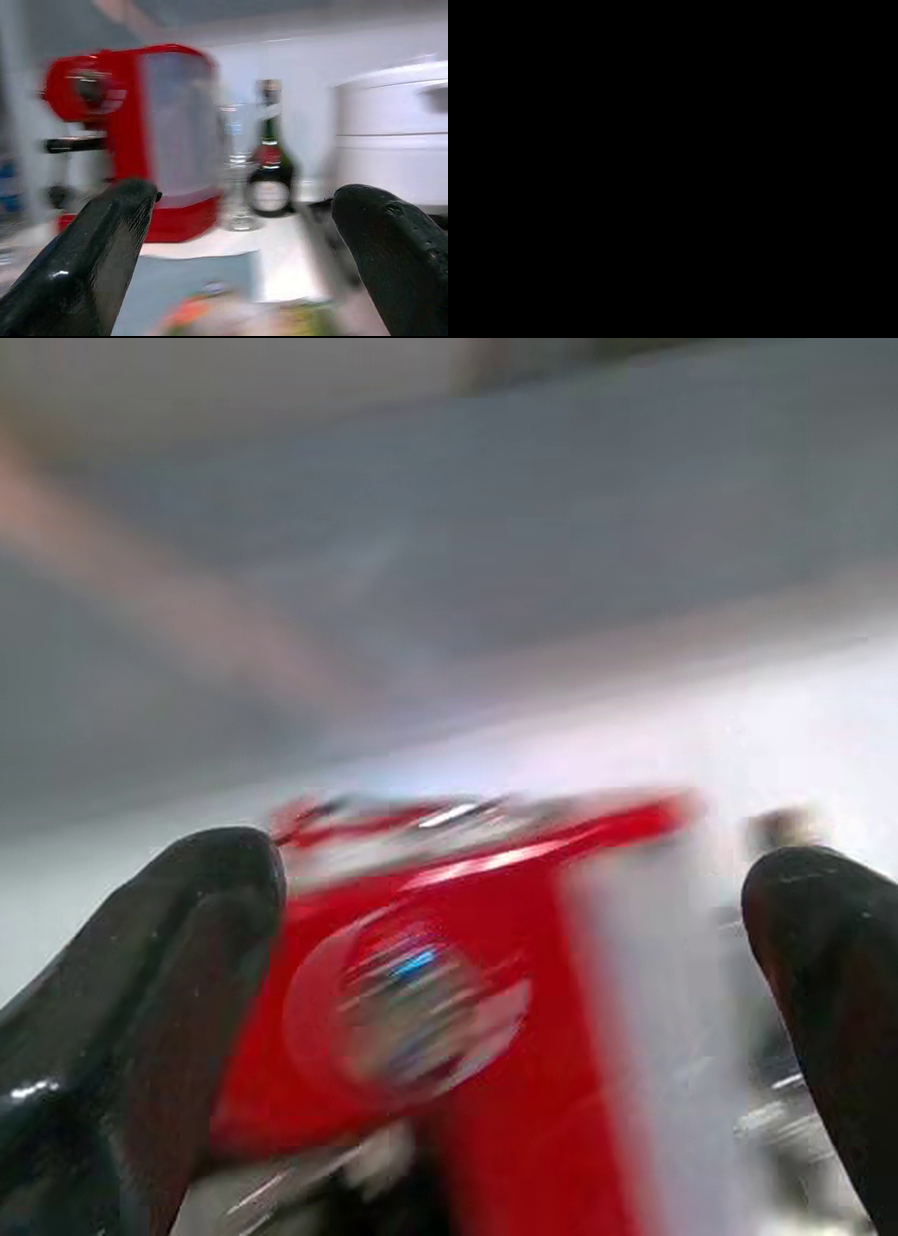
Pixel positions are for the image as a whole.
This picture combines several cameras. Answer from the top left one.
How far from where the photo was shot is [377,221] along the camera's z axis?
7.6 cm

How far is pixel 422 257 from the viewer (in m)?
0.061

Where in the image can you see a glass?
(242, 160)

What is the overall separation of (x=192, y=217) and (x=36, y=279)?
36.1cm

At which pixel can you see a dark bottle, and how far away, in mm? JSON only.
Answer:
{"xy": [270, 168], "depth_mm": 475}

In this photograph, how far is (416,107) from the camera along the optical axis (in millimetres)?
301

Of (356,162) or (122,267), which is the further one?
(356,162)

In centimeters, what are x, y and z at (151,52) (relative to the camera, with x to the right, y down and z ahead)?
(-10.0, -15.5, 38.5)

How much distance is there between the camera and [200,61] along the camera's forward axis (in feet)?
1.363

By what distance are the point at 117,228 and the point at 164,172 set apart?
1.096 feet

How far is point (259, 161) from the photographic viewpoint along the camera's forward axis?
47.2 centimetres

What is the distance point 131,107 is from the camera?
39.1 cm

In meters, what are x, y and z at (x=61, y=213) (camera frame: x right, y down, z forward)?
(-0.251, 0.075, 0.432)

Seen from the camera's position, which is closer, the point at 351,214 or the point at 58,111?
the point at 351,214

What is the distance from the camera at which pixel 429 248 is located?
61mm

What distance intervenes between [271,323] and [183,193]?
262 millimetres

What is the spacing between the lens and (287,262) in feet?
1.091

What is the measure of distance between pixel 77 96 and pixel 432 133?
444mm

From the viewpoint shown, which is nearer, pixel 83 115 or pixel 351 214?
pixel 351 214
